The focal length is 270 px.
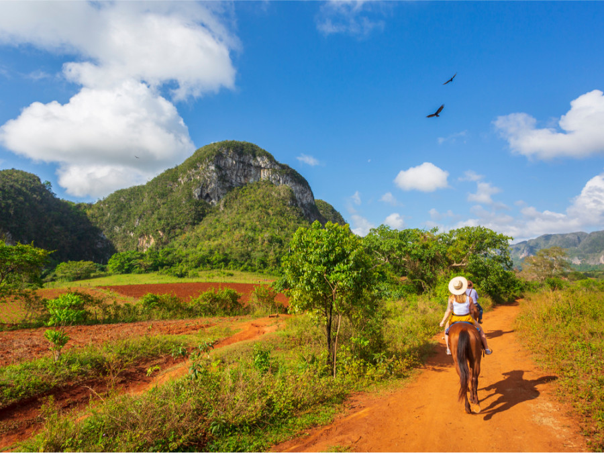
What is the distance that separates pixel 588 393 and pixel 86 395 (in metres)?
10.6

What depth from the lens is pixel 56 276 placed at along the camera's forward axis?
4572cm

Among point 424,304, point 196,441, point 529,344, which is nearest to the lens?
point 196,441

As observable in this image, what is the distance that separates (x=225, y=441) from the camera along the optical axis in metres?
4.00

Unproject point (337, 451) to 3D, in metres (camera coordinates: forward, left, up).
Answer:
(3.64, -0.48, -3.02)

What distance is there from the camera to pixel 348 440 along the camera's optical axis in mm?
3955

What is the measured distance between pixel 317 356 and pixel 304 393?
2.32 metres

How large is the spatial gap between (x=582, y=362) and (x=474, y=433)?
11.5ft

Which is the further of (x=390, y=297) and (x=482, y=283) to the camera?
(x=482, y=283)

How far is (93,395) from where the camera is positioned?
6973 mm

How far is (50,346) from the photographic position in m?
9.49

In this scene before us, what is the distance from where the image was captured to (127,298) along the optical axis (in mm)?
25219

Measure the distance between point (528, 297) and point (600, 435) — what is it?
50.3ft

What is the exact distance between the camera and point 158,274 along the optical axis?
5162 cm

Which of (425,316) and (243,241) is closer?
(425,316)

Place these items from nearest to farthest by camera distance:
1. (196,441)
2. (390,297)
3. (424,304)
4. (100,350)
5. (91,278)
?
(196,441)
(100,350)
(390,297)
(424,304)
(91,278)

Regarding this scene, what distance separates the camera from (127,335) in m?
11.3

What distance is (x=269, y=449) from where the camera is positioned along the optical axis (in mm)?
3863

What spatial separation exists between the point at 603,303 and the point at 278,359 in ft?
33.1

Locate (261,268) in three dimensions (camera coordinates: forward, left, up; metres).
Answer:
(57.53, 8.60, -8.81)

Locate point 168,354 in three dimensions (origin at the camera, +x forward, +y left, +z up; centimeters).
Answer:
(986, 484, -465)

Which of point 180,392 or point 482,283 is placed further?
point 482,283

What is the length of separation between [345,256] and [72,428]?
5671 millimetres
